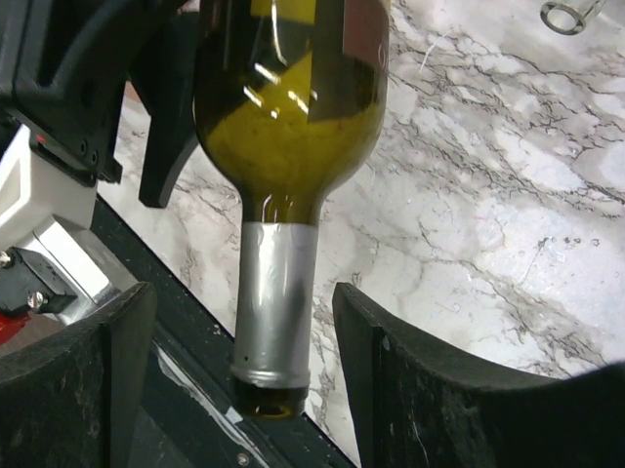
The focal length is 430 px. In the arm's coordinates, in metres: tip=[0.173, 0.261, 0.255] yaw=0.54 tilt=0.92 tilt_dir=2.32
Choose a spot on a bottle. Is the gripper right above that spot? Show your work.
Bottle: pixel (291, 54)
Where the gripper would land: (246, 290)
Error right in the picture ≈ 0.021 m
Error up in the picture ≈ 0.075 m
Picture right, in the arm's axes = (cos(yaw), sin(yaw)) = (cos(0.54), sin(0.54)) = (0.858, 0.514)
Picture up, in the arm's axes = (-sin(yaw), cos(yaw)) = (-0.514, 0.858)
Move = error right × picture right + error up × picture up = 0.021 × (0.858, 0.514) + 0.075 × (-0.514, 0.858) = (-0.021, 0.075) m
Goal = tip + move = (0.173, 0.261) + (-0.021, 0.075) = (0.152, 0.336) m
Length of the move = √((-0.021)² + 0.075²) = 0.078 m
Lined up (within 0.02 m)? 0.078 ≥ 0.02, so no
